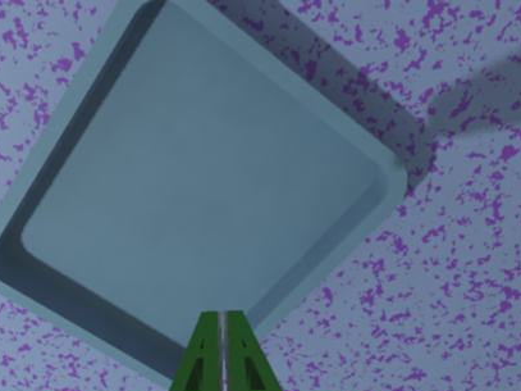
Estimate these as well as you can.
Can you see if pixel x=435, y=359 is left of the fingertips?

No

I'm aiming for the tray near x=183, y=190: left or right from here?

Left, I think.

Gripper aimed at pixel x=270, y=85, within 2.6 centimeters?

No

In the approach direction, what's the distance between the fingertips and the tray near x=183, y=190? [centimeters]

Roughly 10.7 centimeters.

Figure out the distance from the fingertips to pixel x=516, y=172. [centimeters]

It measures 17.4 centimeters.

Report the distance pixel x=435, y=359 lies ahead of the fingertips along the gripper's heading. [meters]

Estimated 0.107 meters.

